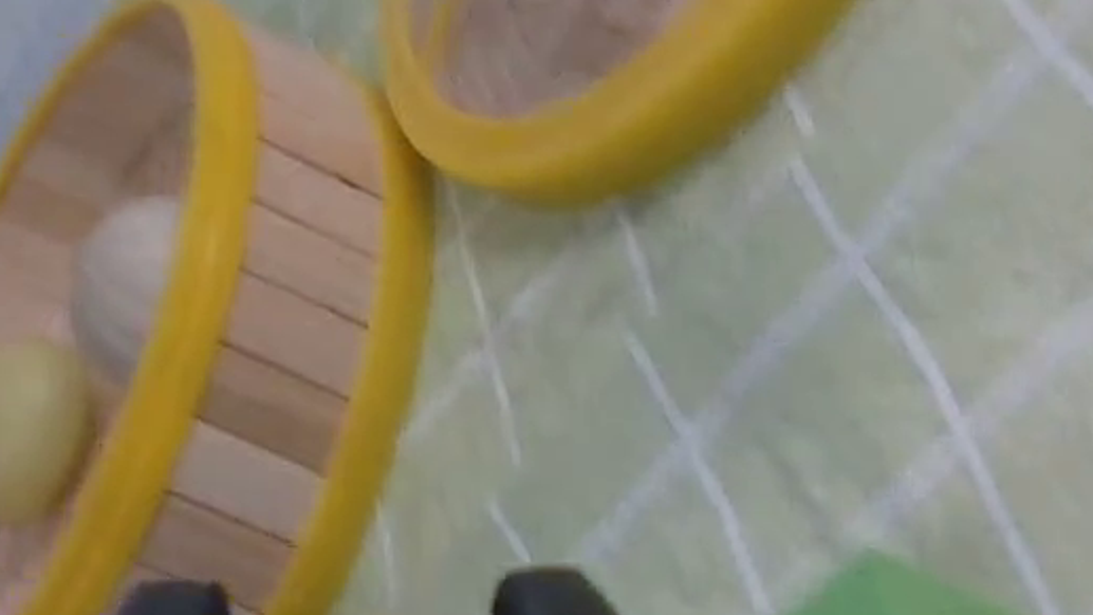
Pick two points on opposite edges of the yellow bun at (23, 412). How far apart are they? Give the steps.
Real size ≈ 5.4 cm
Endpoints: (2, 521), (38, 339)
Size in pixels = √((38 − 2)² + (521 − 339)²) = 186 px
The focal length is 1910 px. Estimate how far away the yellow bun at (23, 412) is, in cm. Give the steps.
Distance from the camera = focal length × real size ÷ size in pixels = 1910 × 5.4 ÷ 186 = 55.5 cm
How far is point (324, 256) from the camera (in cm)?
47.4
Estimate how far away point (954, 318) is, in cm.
31.8
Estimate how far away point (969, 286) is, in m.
0.32
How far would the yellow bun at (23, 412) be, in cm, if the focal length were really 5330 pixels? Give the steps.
Distance from the camera = focal length × real size ÷ size in pixels = 5330 × 5.4 ÷ 186 = 154.7 cm
